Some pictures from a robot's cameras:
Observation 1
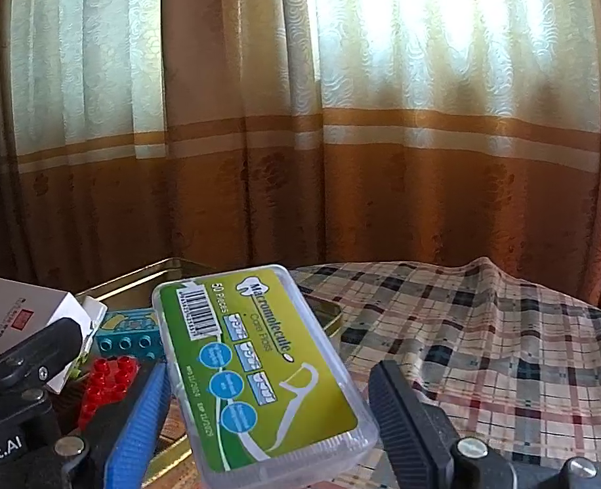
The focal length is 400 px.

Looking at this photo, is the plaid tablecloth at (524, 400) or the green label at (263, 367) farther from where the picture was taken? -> the plaid tablecloth
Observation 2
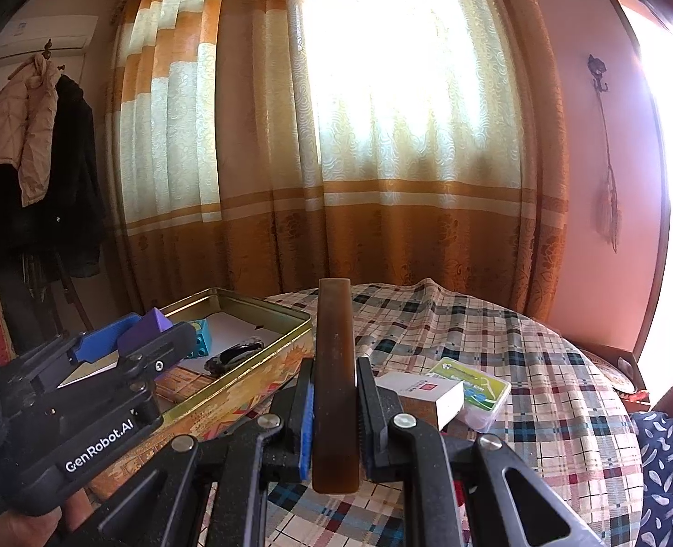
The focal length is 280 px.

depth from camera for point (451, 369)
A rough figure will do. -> 23 cm
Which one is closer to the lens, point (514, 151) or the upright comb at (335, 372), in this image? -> the upright comb at (335, 372)
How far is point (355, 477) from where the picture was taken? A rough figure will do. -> 8 cm
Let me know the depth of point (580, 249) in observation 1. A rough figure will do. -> 57 cm
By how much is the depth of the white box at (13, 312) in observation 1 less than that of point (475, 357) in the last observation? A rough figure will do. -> 13 cm
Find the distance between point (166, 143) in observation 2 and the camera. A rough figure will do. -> 92 cm
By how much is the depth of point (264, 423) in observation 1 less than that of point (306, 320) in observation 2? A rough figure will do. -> 22 cm
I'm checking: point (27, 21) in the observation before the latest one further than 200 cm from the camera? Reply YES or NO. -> NO
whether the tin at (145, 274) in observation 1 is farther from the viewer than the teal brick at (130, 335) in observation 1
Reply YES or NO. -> YES
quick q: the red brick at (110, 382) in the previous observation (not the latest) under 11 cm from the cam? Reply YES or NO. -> NO
